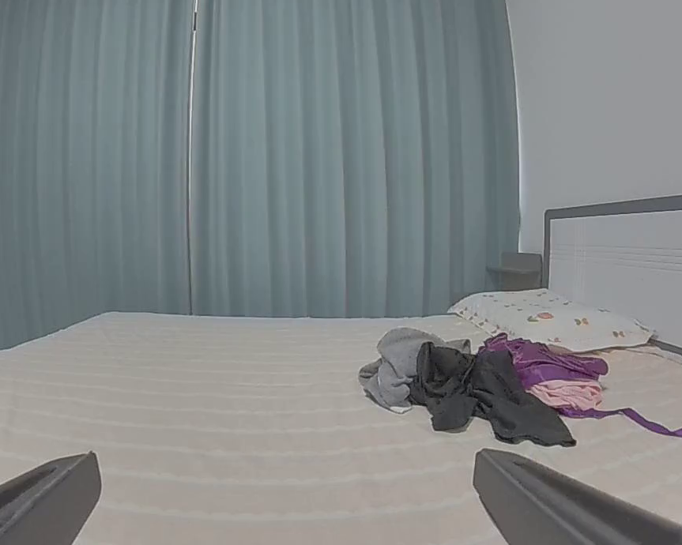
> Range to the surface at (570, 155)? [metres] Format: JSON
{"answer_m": 1.58}
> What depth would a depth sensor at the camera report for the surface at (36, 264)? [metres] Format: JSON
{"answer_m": 1.90}
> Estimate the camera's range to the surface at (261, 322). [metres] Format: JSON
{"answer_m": 1.57}
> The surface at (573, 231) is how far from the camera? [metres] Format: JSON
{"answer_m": 1.55}
